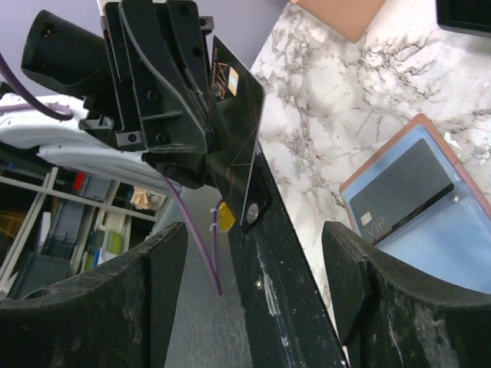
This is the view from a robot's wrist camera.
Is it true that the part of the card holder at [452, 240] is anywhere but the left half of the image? Yes
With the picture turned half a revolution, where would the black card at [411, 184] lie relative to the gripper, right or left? Left
